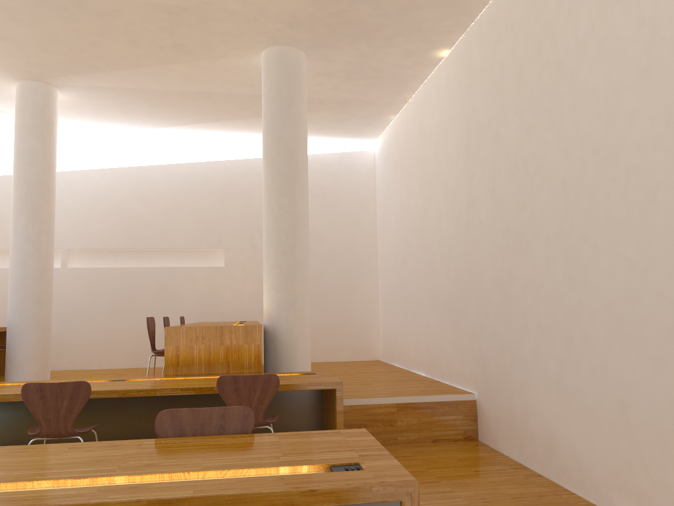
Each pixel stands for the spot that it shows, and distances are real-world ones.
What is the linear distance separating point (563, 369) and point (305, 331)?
237cm

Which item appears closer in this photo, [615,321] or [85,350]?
[615,321]

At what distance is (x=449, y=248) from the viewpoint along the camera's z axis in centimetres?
551

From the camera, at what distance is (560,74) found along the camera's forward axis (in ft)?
11.6

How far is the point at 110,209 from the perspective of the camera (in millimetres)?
8154

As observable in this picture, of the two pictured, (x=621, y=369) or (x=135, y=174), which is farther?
(x=135, y=174)

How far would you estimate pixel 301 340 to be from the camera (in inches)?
204

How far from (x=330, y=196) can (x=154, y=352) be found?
4.26 m

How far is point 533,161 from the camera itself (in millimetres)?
3878

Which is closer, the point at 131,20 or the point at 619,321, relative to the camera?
the point at 619,321

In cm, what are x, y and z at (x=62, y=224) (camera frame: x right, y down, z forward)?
(-378, -39, 804)

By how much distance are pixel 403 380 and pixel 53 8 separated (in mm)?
4625

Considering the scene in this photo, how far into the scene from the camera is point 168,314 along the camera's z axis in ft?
26.6

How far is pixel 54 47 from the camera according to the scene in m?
5.55

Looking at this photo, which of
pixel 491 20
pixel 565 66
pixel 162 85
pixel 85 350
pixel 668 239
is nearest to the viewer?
pixel 668 239

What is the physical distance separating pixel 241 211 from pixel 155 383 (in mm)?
4632

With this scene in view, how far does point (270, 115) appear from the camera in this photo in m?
5.37

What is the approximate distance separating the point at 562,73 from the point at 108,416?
13.0ft

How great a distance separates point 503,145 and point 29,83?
16.7 feet

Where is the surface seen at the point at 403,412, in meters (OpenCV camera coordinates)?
(0.55, 1.30, 4.77)

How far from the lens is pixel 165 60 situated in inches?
227

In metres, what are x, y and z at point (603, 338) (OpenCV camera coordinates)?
(1.42, 0.45, 3.11)

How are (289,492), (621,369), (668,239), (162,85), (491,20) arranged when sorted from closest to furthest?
1. (289,492)
2. (668,239)
3. (621,369)
4. (491,20)
5. (162,85)
